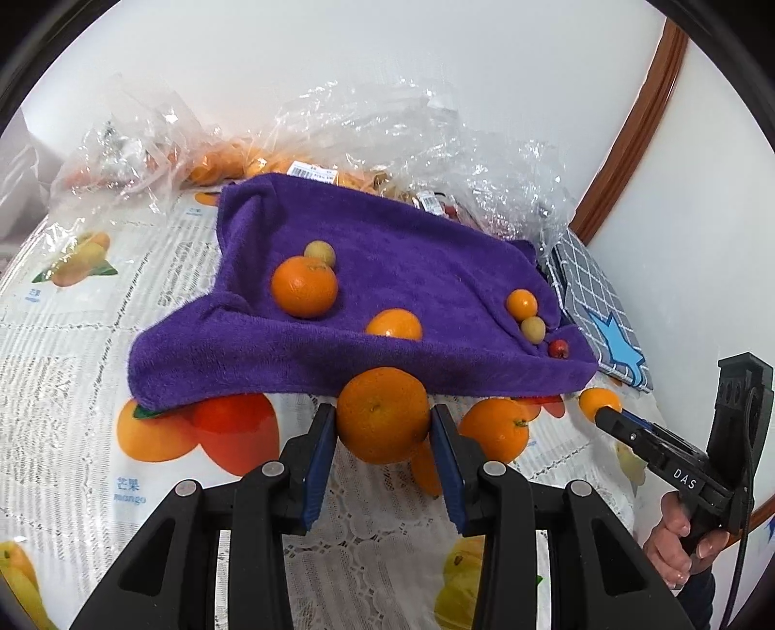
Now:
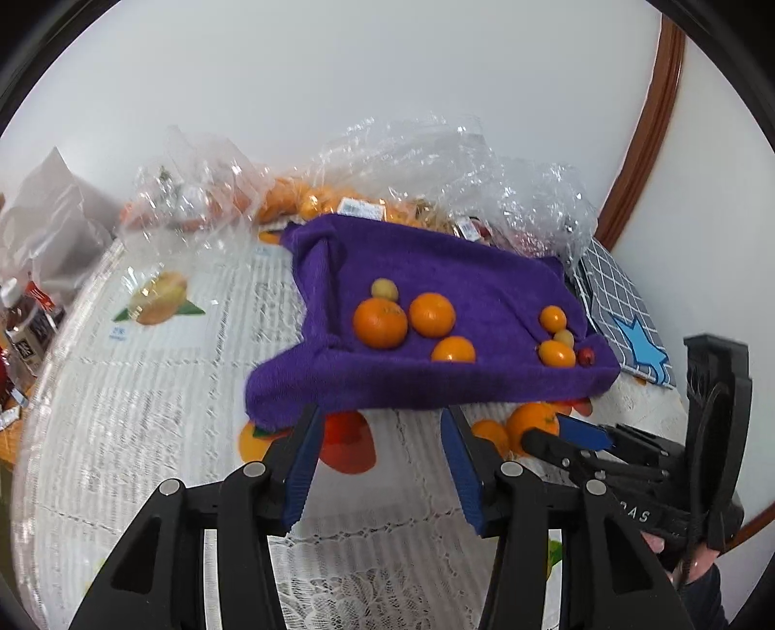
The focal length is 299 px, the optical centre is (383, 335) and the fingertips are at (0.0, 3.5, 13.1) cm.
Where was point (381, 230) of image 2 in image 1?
[328, 194]
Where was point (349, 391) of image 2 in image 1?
[253, 367]
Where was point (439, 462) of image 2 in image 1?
[366, 469]
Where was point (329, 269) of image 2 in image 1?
[257, 227]
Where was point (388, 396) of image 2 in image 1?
[304, 376]
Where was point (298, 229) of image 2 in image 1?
[231, 185]
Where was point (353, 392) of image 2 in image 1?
[259, 369]
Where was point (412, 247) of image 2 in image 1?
[364, 216]
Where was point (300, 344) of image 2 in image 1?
[190, 304]
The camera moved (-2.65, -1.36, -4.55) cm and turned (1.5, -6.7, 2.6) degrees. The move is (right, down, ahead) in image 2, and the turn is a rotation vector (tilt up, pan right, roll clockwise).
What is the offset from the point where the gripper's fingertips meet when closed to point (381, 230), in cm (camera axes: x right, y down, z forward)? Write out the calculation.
Match in image 1: (328, 194)
Lens distortion: too large to triangulate
Depth ≈ 32.9 cm
Right of the camera ≈ -0.2 cm
Down from the camera ≈ -12.1 cm
Offset = (right, down, depth) − fingertips = (-0.2, -12.1, 32.9) − (0.0, 3.5, 13.1) = (-0.2, -15.6, 19.8) cm
Between the fingers? no
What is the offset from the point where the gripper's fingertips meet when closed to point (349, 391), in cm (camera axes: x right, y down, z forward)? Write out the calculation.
Match in image 1: (253, 367)
Lens distortion: too large to triangulate
Depth ≈ 18.4 cm
Right of the camera = (x − centre x) × depth / focal length = (349 − 383) × 18.4 / 299 = -2.1 cm
Down from the camera = (y − centre y) × depth / focal length = (391 − 335) × 18.4 / 299 = 3.4 cm
Offset = (right, down, depth) − fingertips = (-2.1, 3.4, 18.4) − (0.0, 3.5, 13.1) = (-2.1, -0.1, 5.3) cm
Between the fingers? no
